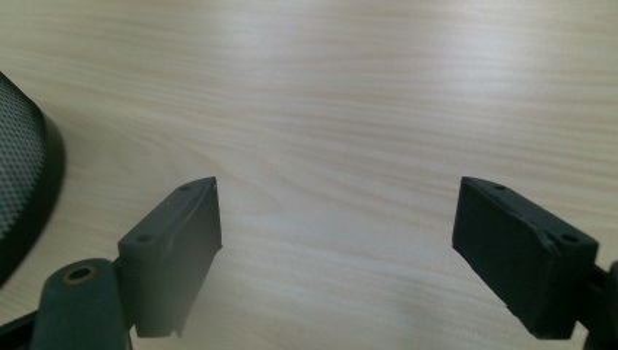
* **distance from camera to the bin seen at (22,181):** 173 mm
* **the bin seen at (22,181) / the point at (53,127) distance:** 59 mm
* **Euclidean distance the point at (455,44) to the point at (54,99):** 305 mm
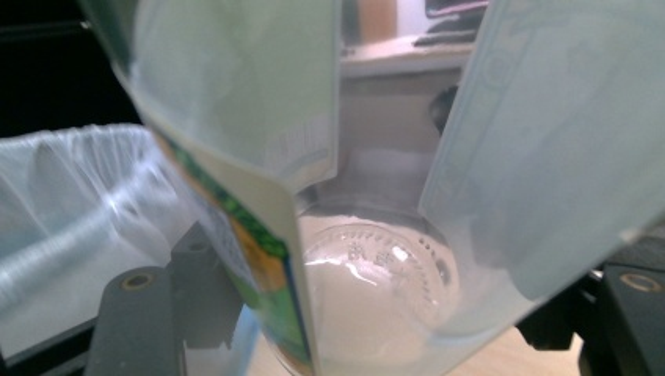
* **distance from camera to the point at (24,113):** 1151 mm
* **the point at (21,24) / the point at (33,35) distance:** 38 mm
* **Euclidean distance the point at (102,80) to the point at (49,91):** 189 mm
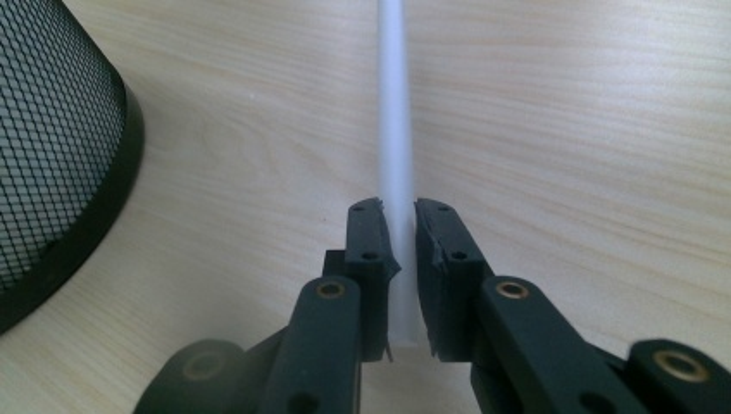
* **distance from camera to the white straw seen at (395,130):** 136 mm
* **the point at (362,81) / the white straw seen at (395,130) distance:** 82 mm
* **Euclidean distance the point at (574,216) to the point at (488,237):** 36 mm
